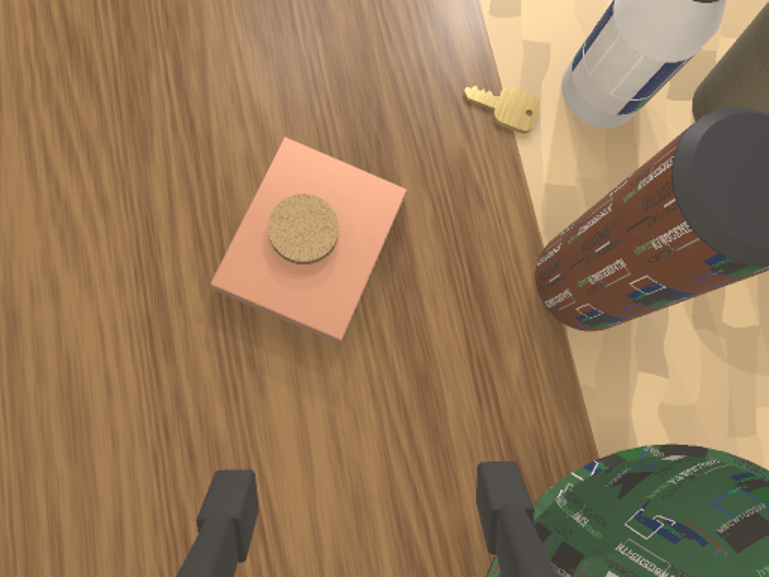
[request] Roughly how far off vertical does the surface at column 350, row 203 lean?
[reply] About 90 degrees
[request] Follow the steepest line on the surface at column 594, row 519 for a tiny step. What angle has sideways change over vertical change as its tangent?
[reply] About 44 degrees
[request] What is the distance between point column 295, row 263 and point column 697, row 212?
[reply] About 7 inches
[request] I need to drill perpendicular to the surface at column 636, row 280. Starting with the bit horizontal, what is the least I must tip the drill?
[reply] About 0 degrees
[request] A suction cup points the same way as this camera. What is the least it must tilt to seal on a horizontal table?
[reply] About 14 degrees
